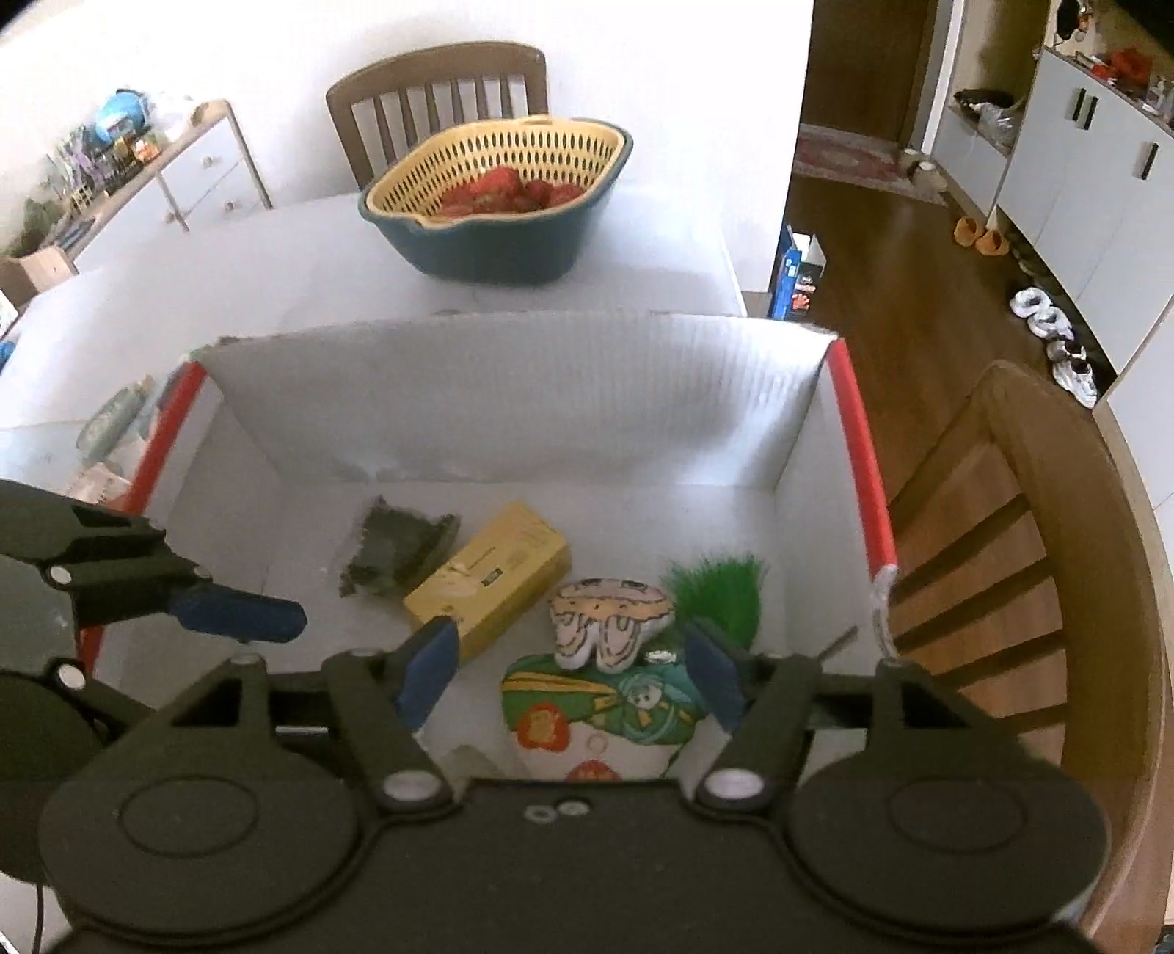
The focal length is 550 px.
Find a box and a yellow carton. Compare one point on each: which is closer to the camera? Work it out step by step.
Box: at (800, 263), depth ≈ 122.6 cm
Yellow carton: at (503, 571), depth ≈ 22.7 cm
Depths: 22.7 < 122.6
Answer: yellow carton
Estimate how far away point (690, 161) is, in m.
1.033
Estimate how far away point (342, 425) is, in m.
0.249
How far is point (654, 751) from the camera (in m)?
0.179
